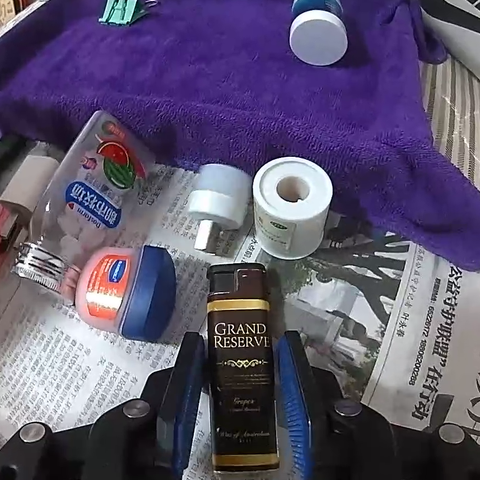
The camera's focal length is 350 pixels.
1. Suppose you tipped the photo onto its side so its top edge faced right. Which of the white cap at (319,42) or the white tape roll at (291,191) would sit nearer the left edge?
the white tape roll
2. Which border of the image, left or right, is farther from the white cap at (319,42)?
left
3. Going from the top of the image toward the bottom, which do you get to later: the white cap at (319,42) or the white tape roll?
the white tape roll
